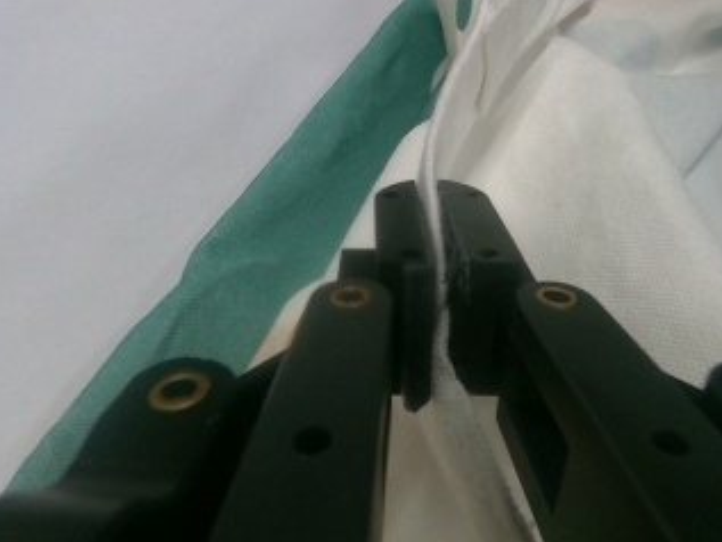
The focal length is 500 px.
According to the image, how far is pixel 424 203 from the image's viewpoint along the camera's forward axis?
108 mm

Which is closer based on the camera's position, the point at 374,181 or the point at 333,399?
the point at 333,399

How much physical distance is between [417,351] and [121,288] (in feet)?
0.348

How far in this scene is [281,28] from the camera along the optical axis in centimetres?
19.8

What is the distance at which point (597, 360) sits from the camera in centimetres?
6.3

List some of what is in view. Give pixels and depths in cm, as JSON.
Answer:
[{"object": "bag", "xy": [638, 212], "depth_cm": 15.0}]

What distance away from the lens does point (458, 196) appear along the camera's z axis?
4.20 inches

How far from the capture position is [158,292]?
154mm

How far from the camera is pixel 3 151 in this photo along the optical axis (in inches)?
6.72

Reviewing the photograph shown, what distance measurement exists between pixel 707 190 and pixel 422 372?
15.0 centimetres

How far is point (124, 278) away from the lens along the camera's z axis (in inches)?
6.12

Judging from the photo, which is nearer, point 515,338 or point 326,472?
point 326,472

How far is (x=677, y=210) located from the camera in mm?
148

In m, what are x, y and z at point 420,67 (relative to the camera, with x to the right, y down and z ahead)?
(0.023, -0.078, 0.187)

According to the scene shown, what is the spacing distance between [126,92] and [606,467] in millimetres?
192

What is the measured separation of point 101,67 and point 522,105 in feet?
0.498

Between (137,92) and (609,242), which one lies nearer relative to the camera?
(609,242)

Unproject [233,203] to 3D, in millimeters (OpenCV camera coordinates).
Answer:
(-42, -22, 167)
